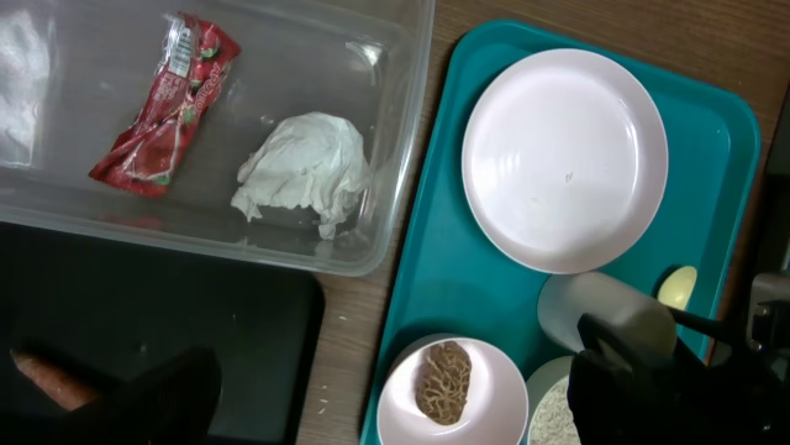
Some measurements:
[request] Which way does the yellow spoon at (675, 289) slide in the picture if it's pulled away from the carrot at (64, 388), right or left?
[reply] Right
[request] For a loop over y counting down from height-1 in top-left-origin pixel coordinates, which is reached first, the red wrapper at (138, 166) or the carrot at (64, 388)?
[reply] The carrot
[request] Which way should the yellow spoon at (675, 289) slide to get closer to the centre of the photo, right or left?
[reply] Left
